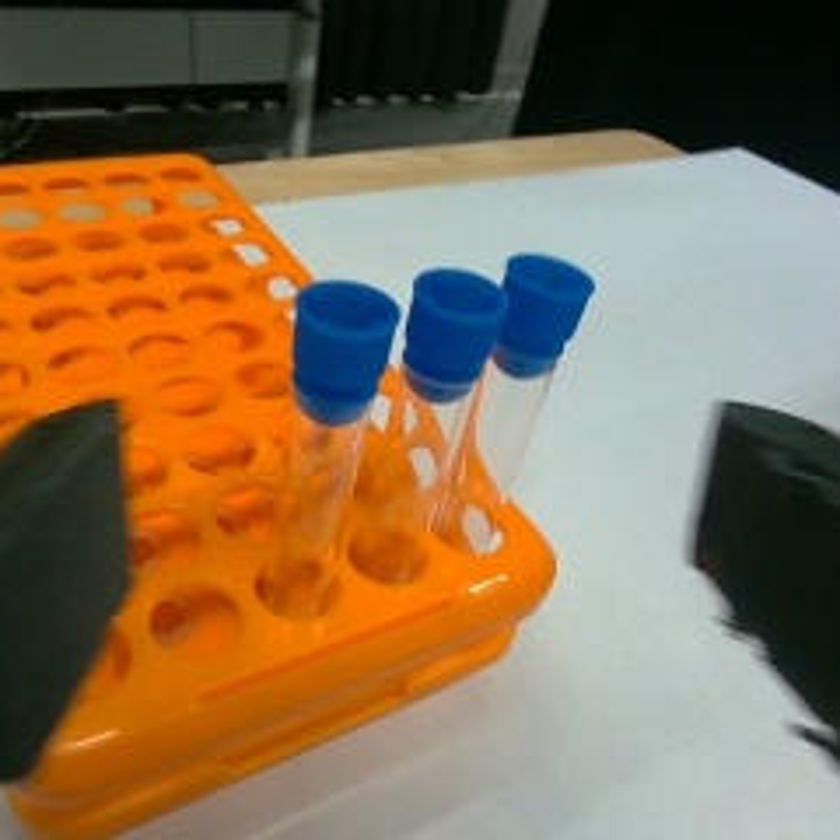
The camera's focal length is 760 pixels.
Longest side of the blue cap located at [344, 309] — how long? 2.3 cm
